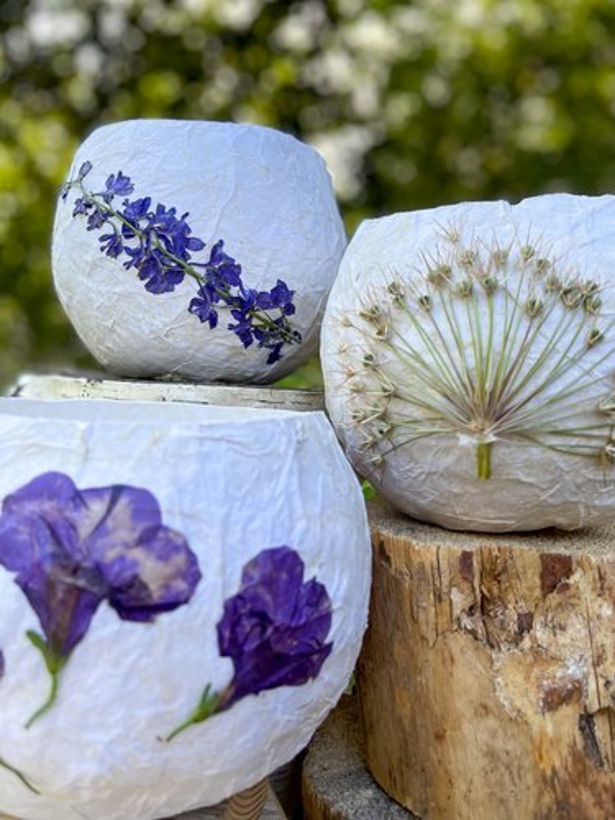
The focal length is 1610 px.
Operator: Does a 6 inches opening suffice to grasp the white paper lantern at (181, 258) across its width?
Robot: yes
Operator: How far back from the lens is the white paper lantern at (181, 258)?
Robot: 61.3 centimeters
